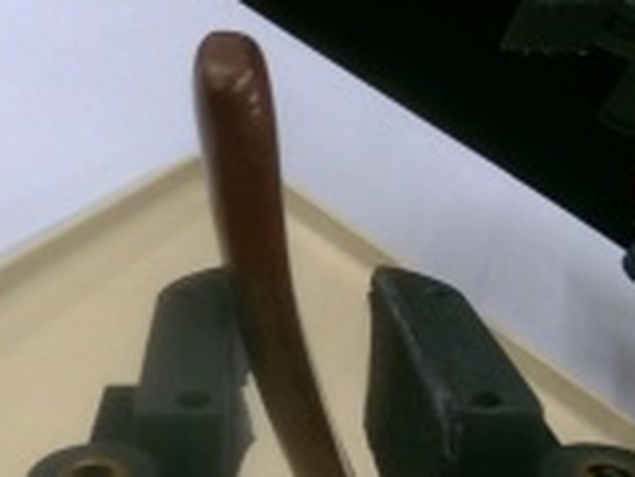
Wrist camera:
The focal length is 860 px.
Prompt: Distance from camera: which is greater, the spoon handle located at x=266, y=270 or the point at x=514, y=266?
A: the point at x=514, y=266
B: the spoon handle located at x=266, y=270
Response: A

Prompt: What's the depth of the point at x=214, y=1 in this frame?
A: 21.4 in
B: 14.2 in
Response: A

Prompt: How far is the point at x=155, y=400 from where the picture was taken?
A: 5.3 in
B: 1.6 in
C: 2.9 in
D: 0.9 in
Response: C

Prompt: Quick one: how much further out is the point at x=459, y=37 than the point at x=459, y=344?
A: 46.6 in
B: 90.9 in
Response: A

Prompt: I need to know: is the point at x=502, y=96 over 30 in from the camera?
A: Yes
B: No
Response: A

